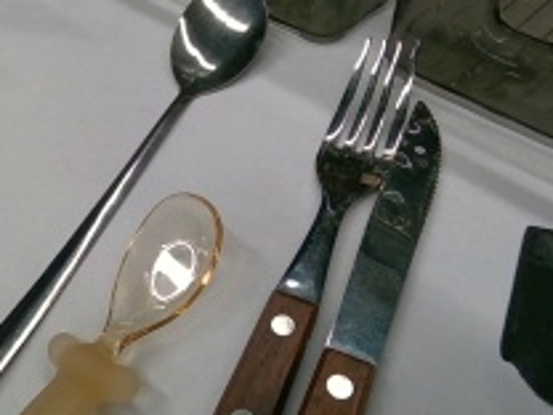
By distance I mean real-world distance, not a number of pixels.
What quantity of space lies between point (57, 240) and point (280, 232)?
69 mm

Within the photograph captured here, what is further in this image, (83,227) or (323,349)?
(83,227)

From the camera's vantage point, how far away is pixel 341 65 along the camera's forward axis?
0.764ft

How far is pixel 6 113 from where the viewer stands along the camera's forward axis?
0.210 m

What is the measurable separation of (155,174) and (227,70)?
54 millimetres

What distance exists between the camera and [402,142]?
19.9 centimetres

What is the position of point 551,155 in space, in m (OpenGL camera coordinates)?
(0.086, 0.017, -0.204)

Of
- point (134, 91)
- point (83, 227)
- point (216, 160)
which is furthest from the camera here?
point (134, 91)

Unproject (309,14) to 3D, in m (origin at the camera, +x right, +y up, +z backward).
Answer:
(0.012, 0.077, -0.235)

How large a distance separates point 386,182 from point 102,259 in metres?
0.091

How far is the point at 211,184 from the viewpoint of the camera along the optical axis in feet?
0.622

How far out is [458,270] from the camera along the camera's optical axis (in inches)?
6.83

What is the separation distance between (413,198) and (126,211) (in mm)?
88

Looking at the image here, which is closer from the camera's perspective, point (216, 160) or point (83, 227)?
point (83, 227)

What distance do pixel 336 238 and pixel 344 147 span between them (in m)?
0.038

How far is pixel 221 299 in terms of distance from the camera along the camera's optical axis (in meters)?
0.163

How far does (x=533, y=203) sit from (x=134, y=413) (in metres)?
0.132

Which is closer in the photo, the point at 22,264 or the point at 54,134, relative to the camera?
the point at 22,264

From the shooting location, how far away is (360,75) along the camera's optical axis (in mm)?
211

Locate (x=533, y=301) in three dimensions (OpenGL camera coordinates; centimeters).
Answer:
(3.6, -1.3, -9.1)

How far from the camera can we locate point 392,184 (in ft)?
0.614

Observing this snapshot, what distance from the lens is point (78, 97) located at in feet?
0.712

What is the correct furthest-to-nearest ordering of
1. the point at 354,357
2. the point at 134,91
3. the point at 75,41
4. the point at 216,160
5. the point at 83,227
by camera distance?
the point at 75,41 → the point at 134,91 → the point at 216,160 → the point at 83,227 → the point at 354,357
